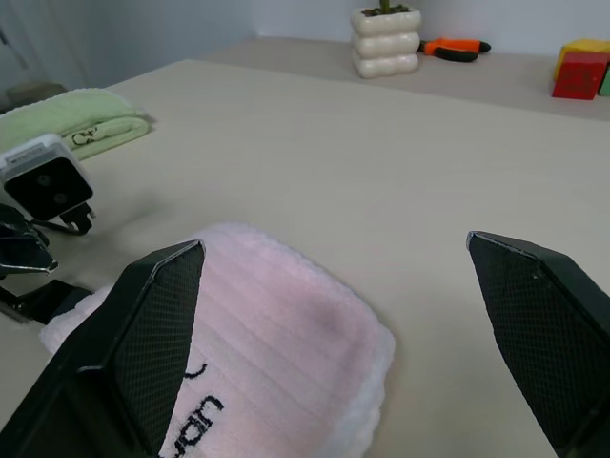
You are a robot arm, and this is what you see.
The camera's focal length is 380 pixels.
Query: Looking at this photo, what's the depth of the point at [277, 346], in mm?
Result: It's 199 mm away.
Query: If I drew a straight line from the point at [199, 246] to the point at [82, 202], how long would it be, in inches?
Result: I get 7.9 in.
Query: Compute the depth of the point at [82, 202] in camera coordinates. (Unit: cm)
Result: I'd estimate 25.7 cm.
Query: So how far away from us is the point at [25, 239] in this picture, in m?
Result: 0.170 m from the camera.
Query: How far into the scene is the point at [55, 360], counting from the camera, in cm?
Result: Somewhere near 5.7 cm.
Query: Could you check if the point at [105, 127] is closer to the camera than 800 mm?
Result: Yes
